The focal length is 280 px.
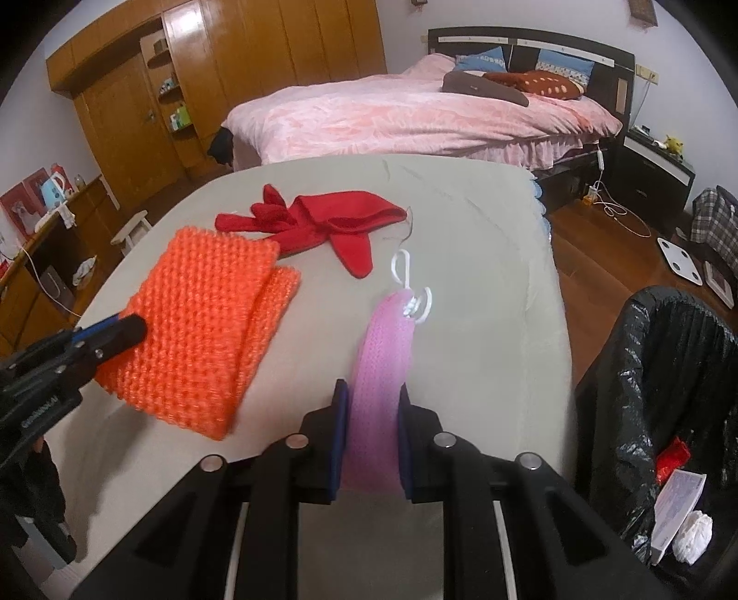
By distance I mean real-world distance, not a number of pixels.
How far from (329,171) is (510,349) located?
1.054 feet

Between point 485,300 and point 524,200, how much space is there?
169 mm

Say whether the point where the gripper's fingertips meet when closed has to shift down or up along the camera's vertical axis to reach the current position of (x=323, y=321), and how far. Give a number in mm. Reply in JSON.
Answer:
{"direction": "up", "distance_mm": 32}

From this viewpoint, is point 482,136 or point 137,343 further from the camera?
point 482,136

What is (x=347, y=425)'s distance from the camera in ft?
0.336

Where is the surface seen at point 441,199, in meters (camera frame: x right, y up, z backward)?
(0.073, 0.117, -0.264)

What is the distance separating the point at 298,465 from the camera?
70 millimetres

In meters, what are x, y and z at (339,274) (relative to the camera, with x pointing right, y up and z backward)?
(-0.022, 0.030, -0.213)

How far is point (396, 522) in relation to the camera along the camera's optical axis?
10.3cm

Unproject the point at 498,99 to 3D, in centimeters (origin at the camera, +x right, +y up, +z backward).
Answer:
(43.9, 73.0, -68.0)

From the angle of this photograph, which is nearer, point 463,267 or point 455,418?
point 455,418

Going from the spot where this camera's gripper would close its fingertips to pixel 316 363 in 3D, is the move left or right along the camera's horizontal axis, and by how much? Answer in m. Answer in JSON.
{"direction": "left", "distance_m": 0.032}

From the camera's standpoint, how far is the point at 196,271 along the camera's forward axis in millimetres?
165

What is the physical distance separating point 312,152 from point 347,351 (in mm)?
486

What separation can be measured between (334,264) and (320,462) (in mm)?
172

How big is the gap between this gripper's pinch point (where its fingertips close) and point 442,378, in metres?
0.043

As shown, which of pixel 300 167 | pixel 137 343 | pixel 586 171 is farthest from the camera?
pixel 586 171

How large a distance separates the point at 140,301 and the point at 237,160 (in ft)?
5.004

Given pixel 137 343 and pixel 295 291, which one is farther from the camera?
pixel 295 291

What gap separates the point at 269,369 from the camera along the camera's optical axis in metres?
0.167

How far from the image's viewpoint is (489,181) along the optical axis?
286 millimetres

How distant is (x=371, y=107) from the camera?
567mm

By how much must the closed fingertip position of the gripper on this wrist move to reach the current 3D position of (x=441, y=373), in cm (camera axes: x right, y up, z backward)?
(3.8, 0.4, -2.1)

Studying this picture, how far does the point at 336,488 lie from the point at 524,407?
11.0 centimetres

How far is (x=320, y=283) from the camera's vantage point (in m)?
0.209

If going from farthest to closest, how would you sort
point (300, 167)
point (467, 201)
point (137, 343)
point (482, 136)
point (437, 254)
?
1. point (482, 136)
2. point (300, 167)
3. point (467, 201)
4. point (437, 254)
5. point (137, 343)

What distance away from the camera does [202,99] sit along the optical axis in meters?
1.831
